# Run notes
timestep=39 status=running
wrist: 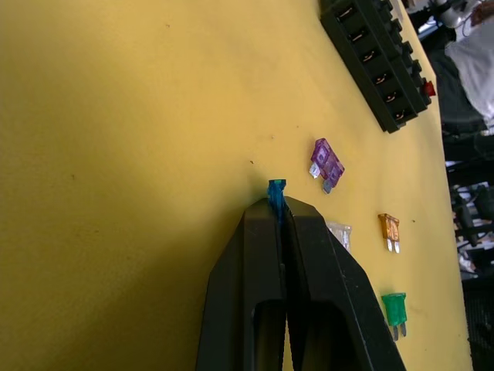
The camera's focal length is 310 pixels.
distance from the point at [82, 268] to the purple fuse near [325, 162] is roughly 10.3 centimeters
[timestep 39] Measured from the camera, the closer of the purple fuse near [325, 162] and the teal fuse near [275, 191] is the teal fuse.
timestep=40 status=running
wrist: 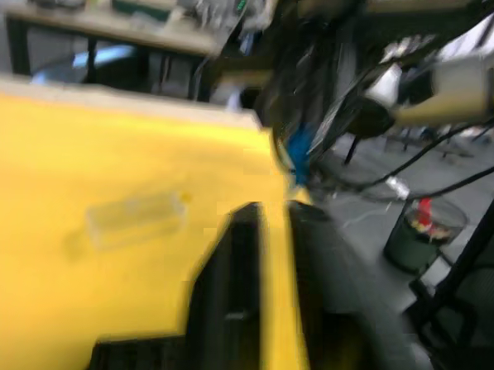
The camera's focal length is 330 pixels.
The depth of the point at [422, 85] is 30.4 centimeters.
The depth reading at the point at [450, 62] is 29.9 centimeters.
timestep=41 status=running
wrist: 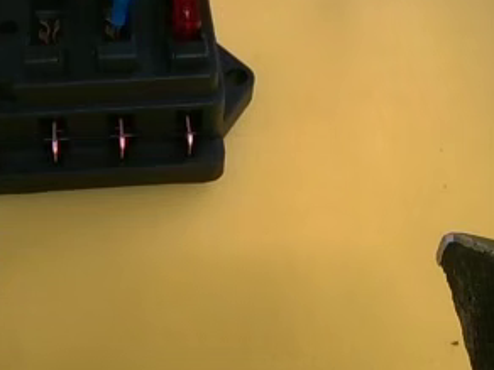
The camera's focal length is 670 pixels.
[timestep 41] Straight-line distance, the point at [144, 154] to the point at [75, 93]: 2.2 centimeters.
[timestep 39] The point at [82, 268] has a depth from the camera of 6.0 centimeters.
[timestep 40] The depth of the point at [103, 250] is 29.5 centimeters.
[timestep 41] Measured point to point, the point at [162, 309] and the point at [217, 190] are 3.4 centimeters apart.
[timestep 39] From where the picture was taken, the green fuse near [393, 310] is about 14.1 centimeters away.
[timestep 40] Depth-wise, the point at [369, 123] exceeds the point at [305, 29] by 17.7 centimeters.
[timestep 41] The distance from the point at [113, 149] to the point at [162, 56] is 2.4 centimeters.
